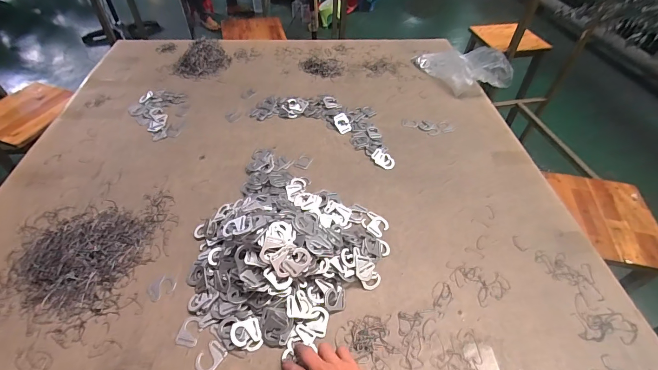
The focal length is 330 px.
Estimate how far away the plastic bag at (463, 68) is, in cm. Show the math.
Opposite edges: (420, 69), (505, 56)
Real size ≈ 27.0 cm
Apparent size = sqrt((505 - 420)^2 + (69 - 56)^2) = 86 px
Distance from the camera = focal length * real size / apparent size = 330 * 27.0 / 86 = 103.6 cm
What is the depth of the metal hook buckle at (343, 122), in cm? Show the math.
Opposite edges: (337, 114), (348, 132)
Real size ≈ 5.7 cm
Apparent size = sqrt((348 - 337)^2 + (132 - 114)^2) = 21 px
Distance from the camera = focal length * real size / apparent size = 330 * 5.7 / 21 = 89.6 cm
